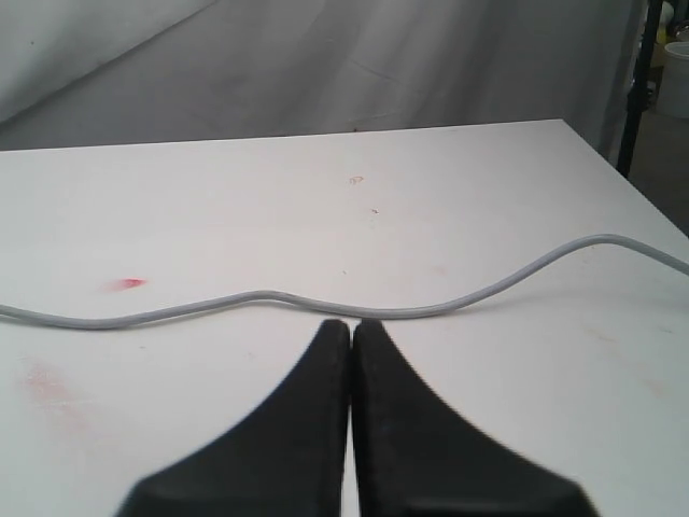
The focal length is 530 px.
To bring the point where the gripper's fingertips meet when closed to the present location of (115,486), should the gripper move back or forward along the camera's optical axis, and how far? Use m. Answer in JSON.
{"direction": "forward", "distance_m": 0.172}

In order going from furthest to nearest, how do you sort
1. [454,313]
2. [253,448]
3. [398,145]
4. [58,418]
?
[398,145], [454,313], [58,418], [253,448]

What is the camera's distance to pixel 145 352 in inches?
14.75

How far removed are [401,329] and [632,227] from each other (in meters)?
0.250

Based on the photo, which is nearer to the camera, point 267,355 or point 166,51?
point 267,355

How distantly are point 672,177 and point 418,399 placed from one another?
247.7 centimetres

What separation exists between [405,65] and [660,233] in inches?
23.12

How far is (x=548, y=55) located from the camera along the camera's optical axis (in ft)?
3.149

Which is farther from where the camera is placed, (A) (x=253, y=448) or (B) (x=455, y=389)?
(B) (x=455, y=389)

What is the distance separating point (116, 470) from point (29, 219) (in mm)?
331

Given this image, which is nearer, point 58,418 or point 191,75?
point 58,418

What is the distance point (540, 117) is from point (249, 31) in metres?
0.566

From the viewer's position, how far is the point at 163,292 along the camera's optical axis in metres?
0.429

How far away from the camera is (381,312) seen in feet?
1.305

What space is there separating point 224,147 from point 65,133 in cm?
44.5

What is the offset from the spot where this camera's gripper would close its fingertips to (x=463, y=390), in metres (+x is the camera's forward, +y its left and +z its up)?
(0.218, -0.074, -0.063)

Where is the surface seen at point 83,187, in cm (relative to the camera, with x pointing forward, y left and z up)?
(58.1, 28.3, 5.5)

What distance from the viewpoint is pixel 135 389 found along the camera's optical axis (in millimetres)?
348

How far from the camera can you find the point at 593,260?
44.6 cm

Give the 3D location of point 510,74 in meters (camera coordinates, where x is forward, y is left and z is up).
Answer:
(0.974, -0.305, 0.298)

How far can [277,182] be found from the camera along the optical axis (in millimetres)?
578

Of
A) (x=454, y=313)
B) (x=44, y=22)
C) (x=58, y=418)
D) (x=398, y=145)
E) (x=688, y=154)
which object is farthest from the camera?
(x=688, y=154)

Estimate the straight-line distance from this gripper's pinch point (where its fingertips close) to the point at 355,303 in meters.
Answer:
0.290

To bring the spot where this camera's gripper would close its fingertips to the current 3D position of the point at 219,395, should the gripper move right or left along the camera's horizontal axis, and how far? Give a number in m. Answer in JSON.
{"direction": "left", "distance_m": 0.081}

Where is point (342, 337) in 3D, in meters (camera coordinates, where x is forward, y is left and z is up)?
(0.106, 0.000, -0.020)

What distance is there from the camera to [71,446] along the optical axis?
31.4 cm

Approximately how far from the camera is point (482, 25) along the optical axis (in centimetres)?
92.2
